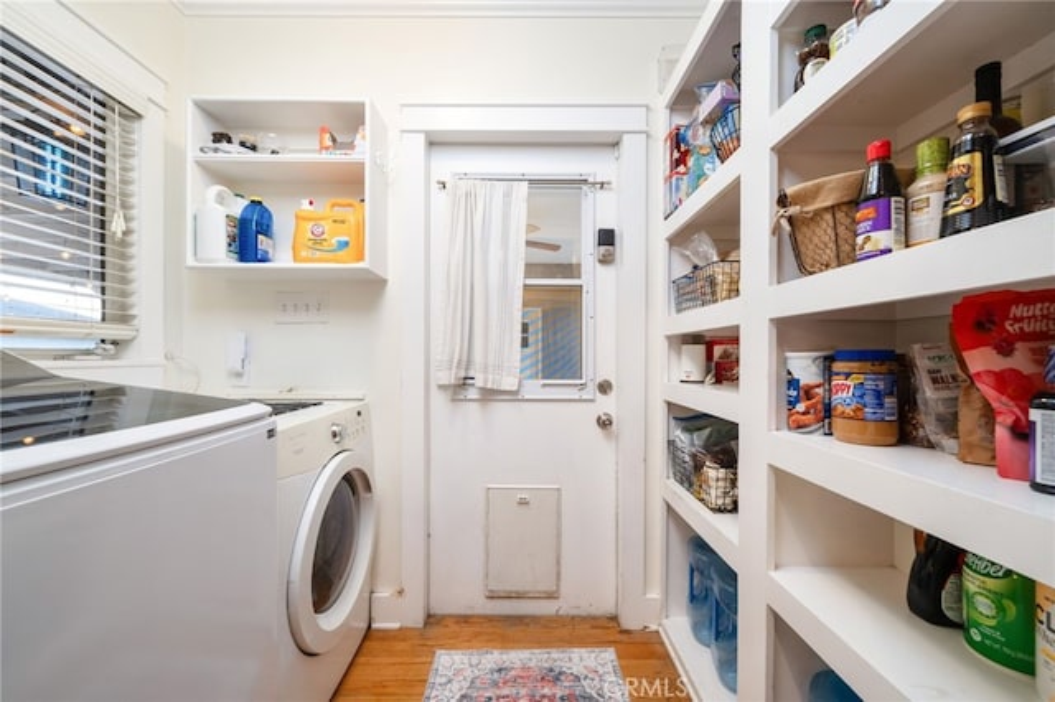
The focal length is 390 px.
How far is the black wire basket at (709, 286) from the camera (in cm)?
119.7
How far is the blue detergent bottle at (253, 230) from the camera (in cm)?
145.4
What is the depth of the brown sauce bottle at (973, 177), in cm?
54.9
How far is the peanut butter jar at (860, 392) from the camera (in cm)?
74.2
